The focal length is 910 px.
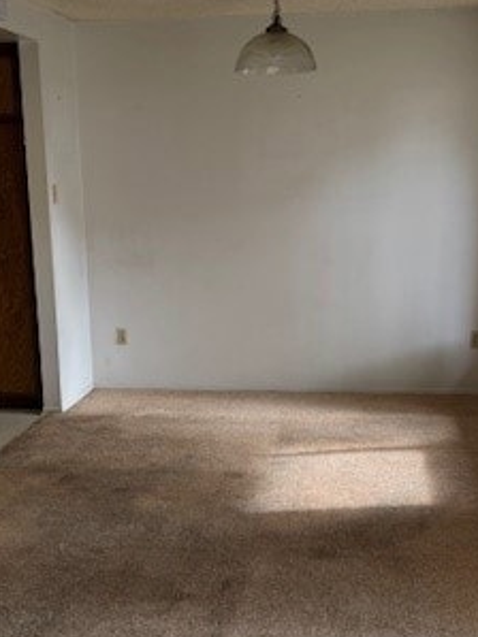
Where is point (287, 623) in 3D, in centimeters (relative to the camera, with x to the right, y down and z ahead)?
(16, 98, 284)

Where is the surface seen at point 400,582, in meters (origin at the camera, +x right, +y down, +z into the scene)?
(0.57, 0.93, 3.11)

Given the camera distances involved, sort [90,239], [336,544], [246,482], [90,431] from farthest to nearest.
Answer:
[90,239] > [90,431] > [246,482] > [336,544]

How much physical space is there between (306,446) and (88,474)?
1163mm

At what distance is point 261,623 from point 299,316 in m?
3.27

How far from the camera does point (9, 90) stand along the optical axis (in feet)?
17.4

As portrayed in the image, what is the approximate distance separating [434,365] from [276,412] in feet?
3.75

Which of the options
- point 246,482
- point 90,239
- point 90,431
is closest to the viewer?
point 246,482

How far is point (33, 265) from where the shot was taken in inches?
215

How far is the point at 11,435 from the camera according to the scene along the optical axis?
503 cm

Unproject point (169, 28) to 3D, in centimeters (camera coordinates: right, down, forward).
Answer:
(-43, -176, 578)

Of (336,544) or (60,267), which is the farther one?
(60,267)

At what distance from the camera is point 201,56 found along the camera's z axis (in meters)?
5.78

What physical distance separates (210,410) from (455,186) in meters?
2.04

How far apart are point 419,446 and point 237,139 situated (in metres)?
2.31

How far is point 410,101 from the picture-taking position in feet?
18.6

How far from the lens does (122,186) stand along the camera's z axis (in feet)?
19.6

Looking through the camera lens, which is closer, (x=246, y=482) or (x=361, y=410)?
(x=246, y=482)

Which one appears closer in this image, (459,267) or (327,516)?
(327,516)

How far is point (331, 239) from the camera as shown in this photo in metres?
5.85

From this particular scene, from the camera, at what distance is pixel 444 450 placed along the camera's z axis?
4.65 metres

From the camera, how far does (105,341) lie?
615 cm

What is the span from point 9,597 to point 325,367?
3295mm
